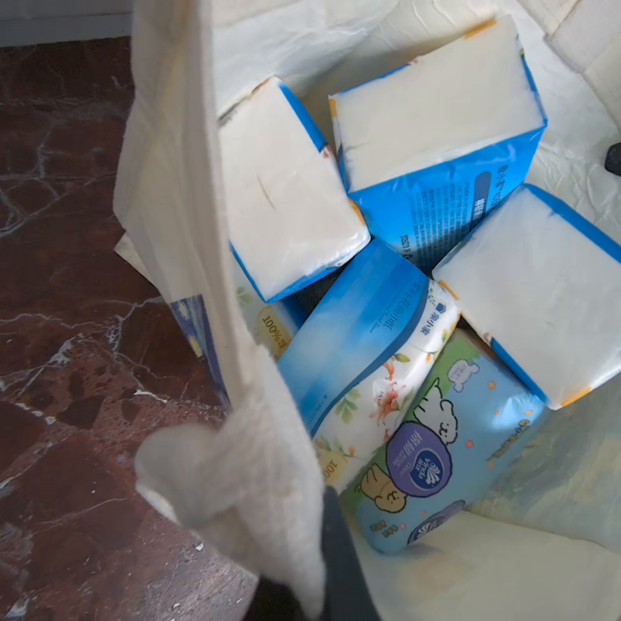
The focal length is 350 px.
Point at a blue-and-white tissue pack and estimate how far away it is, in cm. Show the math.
Location: (440, 128)
Edge pixels: (409, 62), (482, 218)
Apparent size = √((482 - 409)² + (218 - 62)²) = 172 px
Real size ≈ 8.3 cm
Distance = focal length · real size / apparent size = 350 · 8.3 / 172 = 16.9 cm
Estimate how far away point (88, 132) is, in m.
0.300
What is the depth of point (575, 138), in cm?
22.3
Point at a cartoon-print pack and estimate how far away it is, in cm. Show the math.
Location: (474, 415)
Edge pixels: (400, 424), (489, 486)
Apparent size = √((489 - 400)² + (486 - 424)²) = 108 px
Real size ≈ 5.8 cm
Distance = focal length · real size / apparent size = 350 · 5.8 / 108 = 18.8 cm
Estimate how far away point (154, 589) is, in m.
0.287
